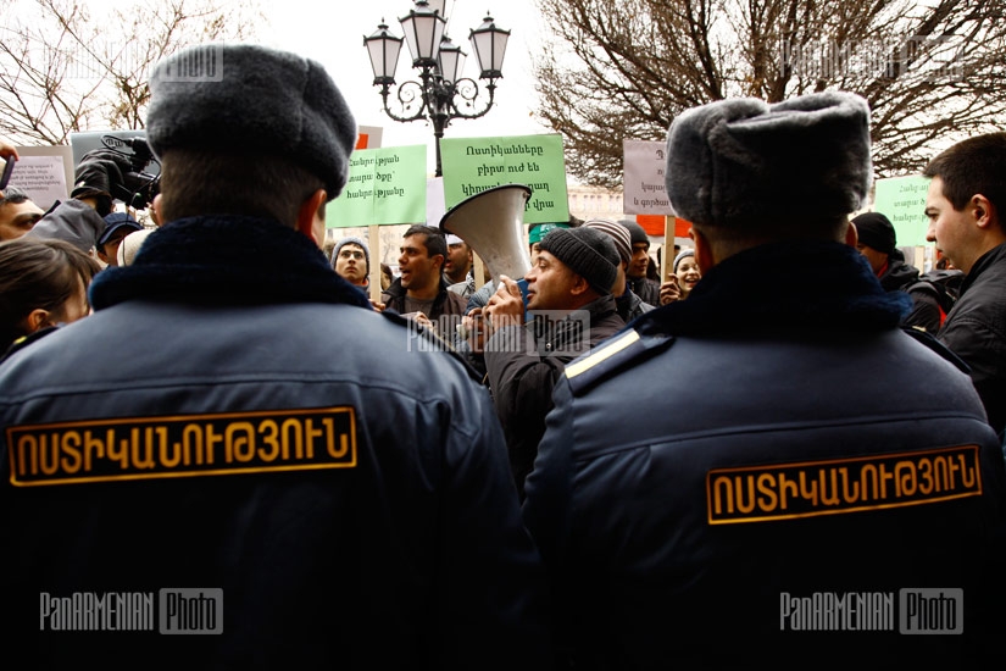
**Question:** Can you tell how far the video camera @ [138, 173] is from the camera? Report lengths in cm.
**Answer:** roughly 368.8cm

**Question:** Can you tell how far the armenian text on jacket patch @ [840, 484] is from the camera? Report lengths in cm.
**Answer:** roughly 138.2cm

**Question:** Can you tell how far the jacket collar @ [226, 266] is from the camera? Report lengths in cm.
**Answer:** roughly 131.4cm

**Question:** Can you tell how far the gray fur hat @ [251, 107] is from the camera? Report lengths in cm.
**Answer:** roughly 133.9cm

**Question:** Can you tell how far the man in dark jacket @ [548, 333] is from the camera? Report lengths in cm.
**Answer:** roughly 276.9cm

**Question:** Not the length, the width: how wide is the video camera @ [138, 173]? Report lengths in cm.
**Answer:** roughly 16.7cm

